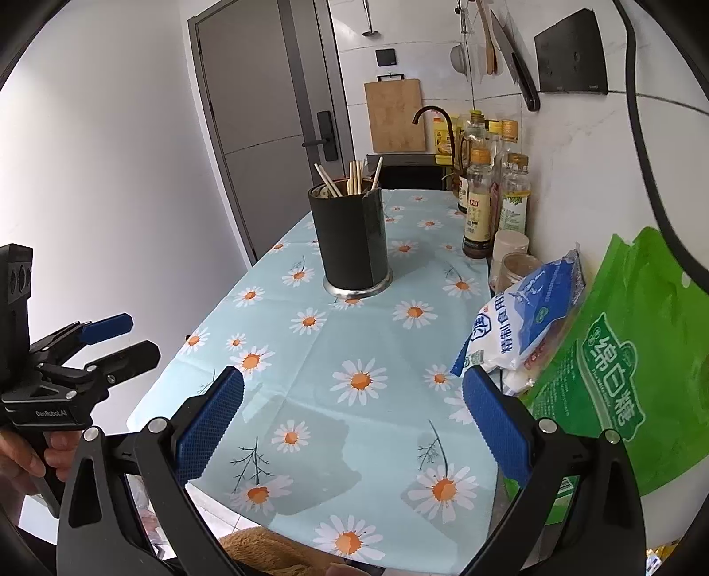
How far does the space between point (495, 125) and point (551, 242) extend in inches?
10.34

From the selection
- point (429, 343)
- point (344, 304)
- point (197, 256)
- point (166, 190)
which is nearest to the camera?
point (429, 343)

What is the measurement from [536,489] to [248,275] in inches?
22.30

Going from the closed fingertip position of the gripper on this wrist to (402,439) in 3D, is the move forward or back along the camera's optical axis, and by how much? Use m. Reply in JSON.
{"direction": "forward", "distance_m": 0.114}

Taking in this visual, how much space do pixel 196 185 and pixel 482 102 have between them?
1.642 meters

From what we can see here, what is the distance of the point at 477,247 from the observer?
0.457 m

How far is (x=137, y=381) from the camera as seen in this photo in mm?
1124

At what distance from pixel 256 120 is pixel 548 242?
5.172 feet

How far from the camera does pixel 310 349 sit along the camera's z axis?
358mm

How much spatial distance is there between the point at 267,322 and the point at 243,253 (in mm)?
1718

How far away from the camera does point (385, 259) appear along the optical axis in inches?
17.24

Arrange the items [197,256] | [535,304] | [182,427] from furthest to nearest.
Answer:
[197,256], [535,304], [182,427]

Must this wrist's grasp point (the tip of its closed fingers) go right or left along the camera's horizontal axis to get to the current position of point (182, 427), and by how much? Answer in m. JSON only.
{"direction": "left", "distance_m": 0.054}

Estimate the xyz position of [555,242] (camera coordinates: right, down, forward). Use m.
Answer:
(0.265, -0.067, 0.277)

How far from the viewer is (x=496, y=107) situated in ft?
1.696

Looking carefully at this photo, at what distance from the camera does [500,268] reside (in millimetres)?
322

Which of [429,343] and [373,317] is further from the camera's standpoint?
[373,317]

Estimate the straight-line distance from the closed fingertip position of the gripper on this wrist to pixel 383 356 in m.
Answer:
0.211

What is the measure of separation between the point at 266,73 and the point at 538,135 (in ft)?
4.756

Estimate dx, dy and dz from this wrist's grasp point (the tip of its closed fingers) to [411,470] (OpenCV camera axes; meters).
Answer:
(0.056, 0.131, 0.085)

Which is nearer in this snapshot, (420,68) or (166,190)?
(420,68)

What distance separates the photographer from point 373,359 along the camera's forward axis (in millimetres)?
332

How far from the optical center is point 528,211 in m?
0.381

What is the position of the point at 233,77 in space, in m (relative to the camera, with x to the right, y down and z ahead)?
(-0.692, -1.266, 1.096)

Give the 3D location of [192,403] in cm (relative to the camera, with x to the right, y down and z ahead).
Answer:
(-5.6, 3.8, 7.8)

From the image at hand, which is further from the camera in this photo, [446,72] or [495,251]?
[446,72]

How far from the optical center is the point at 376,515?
0.601ft
